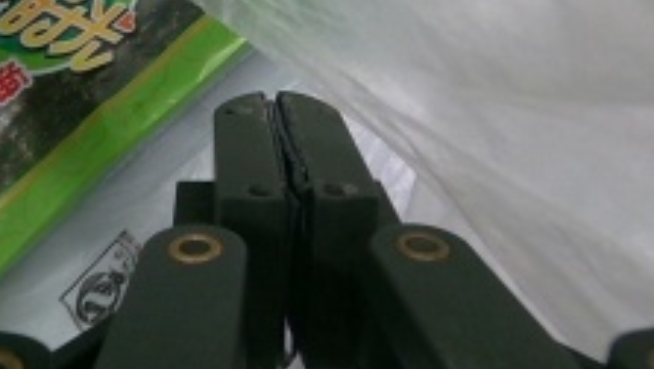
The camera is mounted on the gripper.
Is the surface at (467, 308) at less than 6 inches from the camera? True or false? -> true
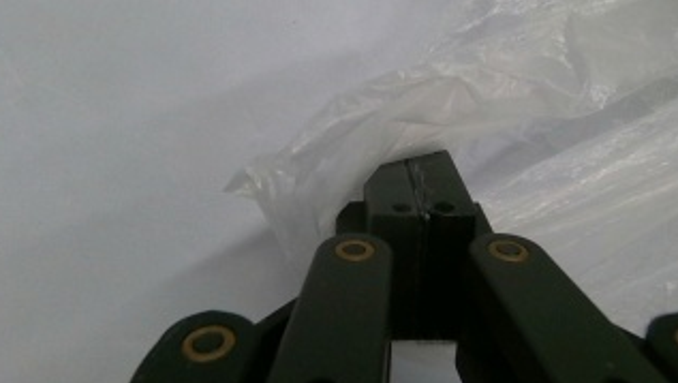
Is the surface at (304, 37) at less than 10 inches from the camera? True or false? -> true
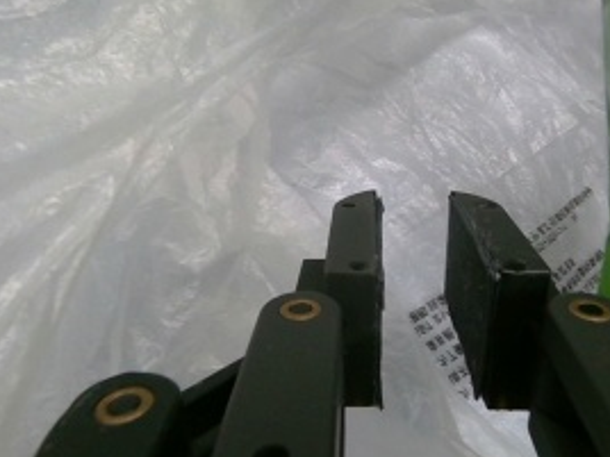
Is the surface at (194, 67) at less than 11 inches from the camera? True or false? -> true
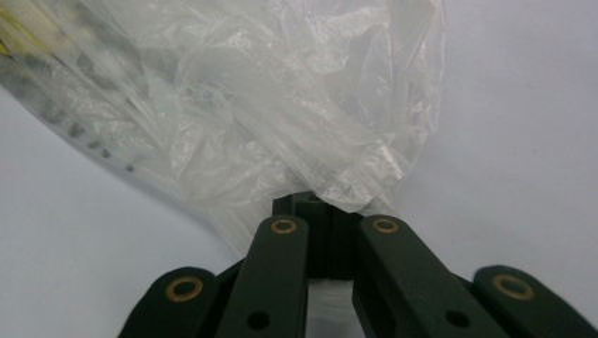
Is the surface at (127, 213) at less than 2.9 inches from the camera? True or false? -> false
